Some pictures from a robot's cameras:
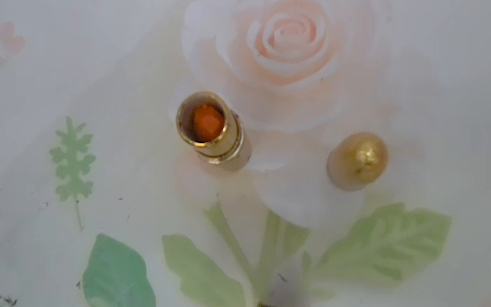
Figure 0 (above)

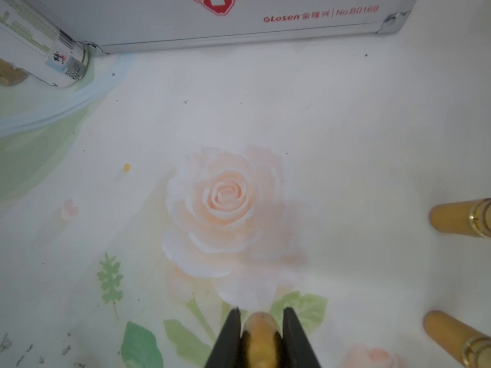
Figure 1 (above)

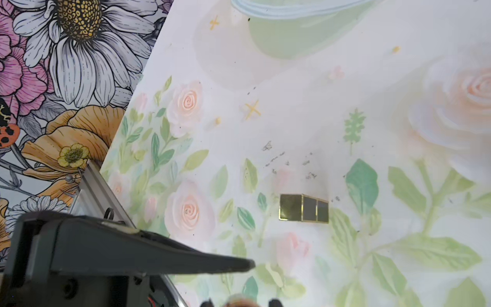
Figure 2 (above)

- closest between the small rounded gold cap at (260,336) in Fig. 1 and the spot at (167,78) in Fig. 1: the small rounded gold cap at (260,336) in Fig. 1
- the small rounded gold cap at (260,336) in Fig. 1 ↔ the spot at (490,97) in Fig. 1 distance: 20.3 cm
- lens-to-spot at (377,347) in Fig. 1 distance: 13.2 cm
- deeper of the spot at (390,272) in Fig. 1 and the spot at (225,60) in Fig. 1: the spot at (225,60) in Fig. 1
